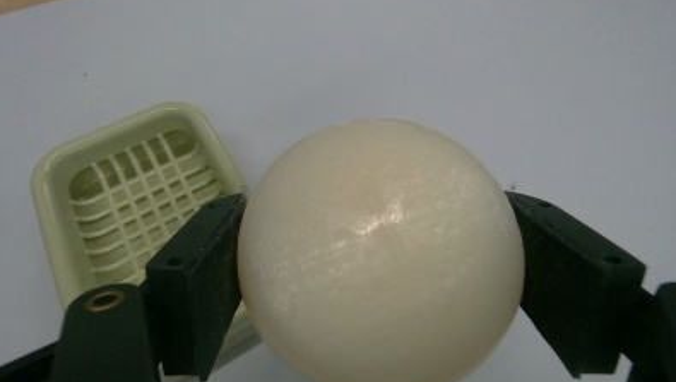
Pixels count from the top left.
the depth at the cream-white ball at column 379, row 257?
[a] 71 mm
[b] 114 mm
a
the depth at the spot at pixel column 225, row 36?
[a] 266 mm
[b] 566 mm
a
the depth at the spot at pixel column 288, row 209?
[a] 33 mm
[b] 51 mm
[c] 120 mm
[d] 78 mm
d
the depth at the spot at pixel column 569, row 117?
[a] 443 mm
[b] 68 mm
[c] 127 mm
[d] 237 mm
d
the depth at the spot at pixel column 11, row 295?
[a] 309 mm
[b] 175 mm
b
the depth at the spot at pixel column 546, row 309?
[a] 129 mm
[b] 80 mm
b
